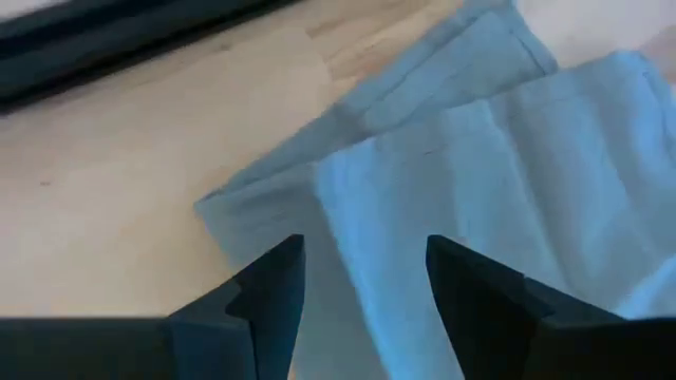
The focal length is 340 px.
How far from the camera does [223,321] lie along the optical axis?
0.183ft

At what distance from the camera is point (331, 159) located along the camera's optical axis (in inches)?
5.68

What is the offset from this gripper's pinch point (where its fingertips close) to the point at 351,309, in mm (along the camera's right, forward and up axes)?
(-6, 32, -29)

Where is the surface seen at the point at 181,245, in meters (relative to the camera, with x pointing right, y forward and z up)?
(-0.064, 0.136, -0.021)

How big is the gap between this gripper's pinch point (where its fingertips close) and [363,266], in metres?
0.037

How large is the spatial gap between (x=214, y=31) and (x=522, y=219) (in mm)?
166

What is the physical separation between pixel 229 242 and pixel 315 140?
0.182ft

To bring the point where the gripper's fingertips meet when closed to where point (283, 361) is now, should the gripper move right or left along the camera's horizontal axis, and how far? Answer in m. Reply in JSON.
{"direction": "left", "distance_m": 0.024}

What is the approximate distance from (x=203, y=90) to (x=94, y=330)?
0.126 m

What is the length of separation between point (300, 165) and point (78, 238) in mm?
89

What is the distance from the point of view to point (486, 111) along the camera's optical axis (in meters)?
0.168

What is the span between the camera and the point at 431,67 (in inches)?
6.49

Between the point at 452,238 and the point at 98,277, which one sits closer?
the point at 98,277

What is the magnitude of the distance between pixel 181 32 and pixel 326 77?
6.2 cm

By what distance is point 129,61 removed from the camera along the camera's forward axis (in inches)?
5.35

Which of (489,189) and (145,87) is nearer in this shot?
(145,87)

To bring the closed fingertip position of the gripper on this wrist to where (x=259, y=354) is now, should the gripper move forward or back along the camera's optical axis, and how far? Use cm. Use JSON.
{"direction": "back", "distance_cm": 4.8}

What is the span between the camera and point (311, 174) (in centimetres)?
14.0

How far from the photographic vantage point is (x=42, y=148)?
128 millimetres

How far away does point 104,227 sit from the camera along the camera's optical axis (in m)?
0.130

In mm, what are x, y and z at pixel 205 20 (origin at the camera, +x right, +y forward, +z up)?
(-55, 139, 71)

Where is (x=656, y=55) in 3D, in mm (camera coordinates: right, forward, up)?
(185, 199, 81)

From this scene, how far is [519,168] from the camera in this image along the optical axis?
0.169m

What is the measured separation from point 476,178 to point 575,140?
0.064 meters
